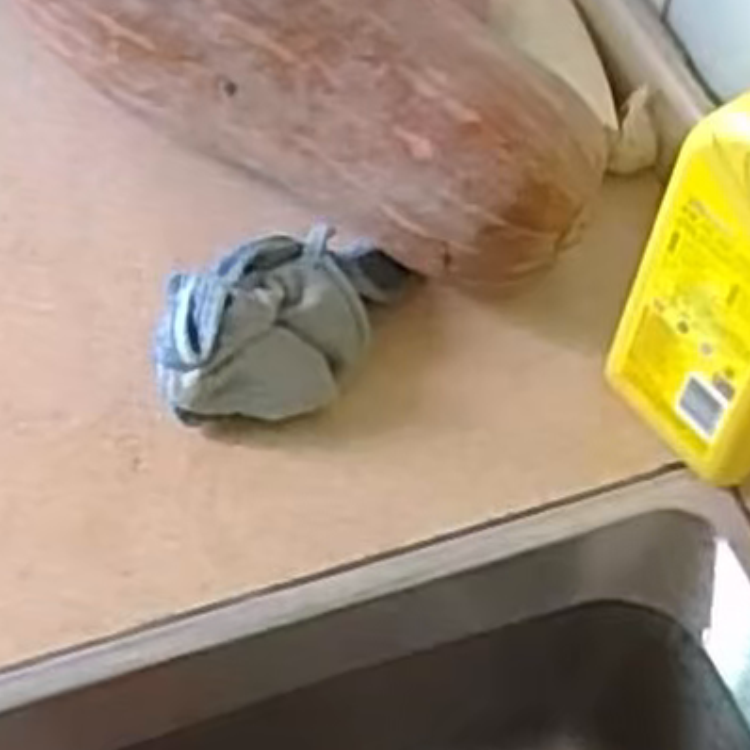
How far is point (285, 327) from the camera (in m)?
0.627
